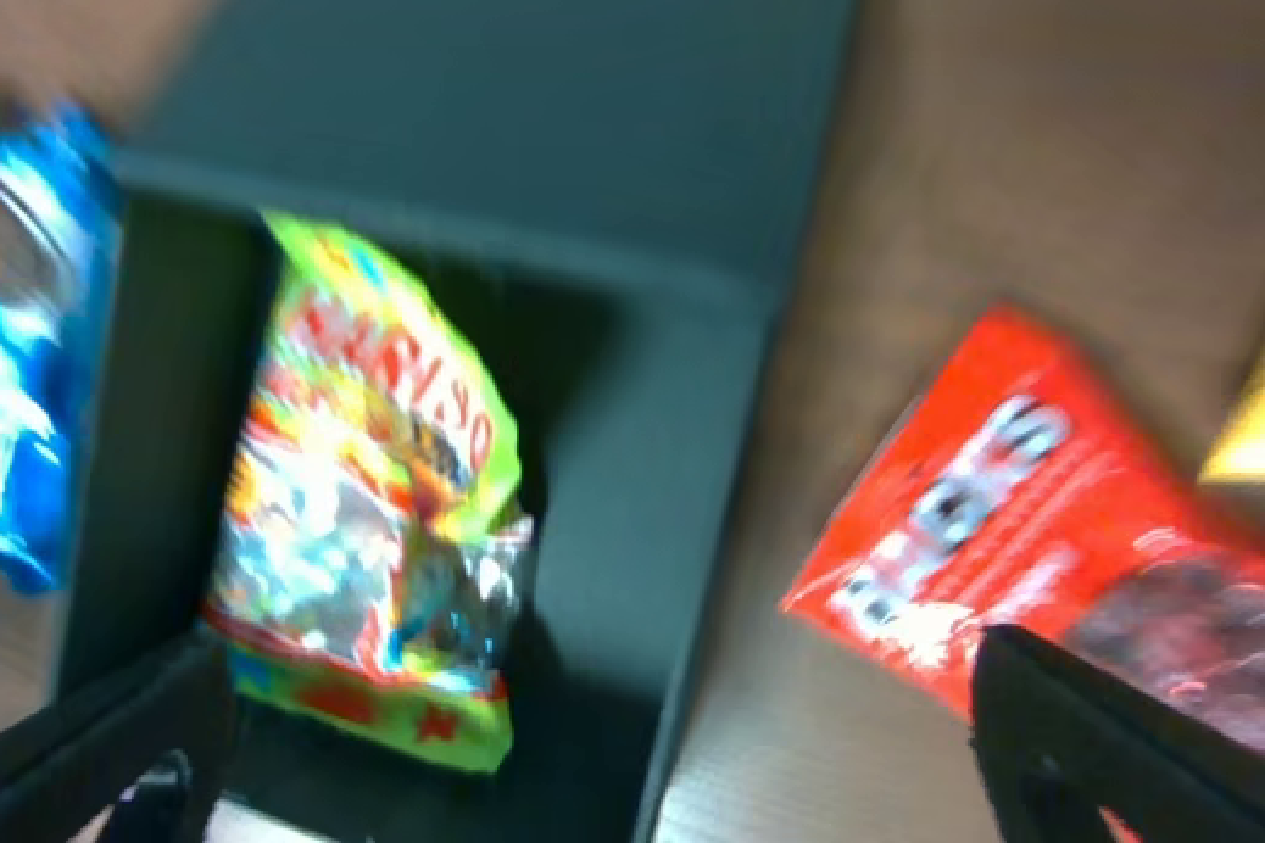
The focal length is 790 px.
Side to side, the width of the Haribo packet at (x=379, y=527) is about 0.109m.
Along its longest axis, the Haribo packet at (x=379, y=527) measures 0.159m.
